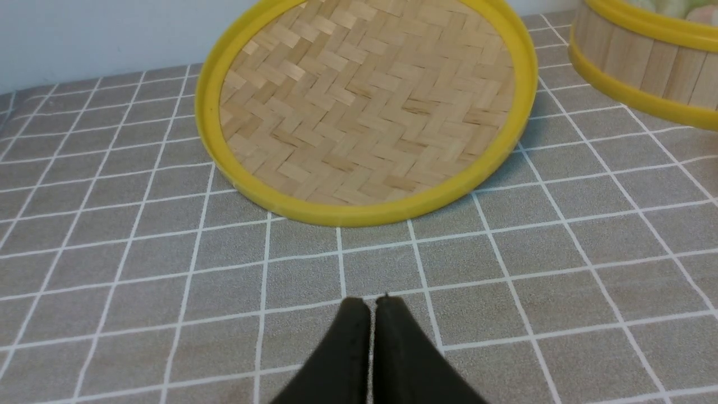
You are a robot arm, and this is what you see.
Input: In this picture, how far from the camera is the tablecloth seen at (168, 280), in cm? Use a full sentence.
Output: The estimated depth of the tablecloth seen at (168, 280) from the camera is 30.8 centimetres.
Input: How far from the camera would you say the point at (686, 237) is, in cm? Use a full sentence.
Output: The point at (686, 237) has a depth from the camera of 31.3 centimetres.
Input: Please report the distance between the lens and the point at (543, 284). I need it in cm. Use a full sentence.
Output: Looking through the camera, the point at (543, 284) is about 29.2 centimetres away.
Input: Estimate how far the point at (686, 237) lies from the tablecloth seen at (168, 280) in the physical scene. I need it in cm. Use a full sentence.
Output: The straight-line distance between the tablecloth seen at (168, 280) and the point at (686, 237) is 31.8 centimetres.
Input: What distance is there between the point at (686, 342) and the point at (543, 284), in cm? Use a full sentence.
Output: The segment joining the point at (686, 342) and the point at (543, 284) has a length of 7.4 centimetres.
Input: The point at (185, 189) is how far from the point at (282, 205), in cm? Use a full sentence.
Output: A straight line from the point at (282, 205) to the point at (185, 189) would be 8.5 centimetres long.
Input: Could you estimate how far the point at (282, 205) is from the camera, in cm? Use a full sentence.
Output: From the lens, the point at (282, 205) is about 33.6 centimetres away.
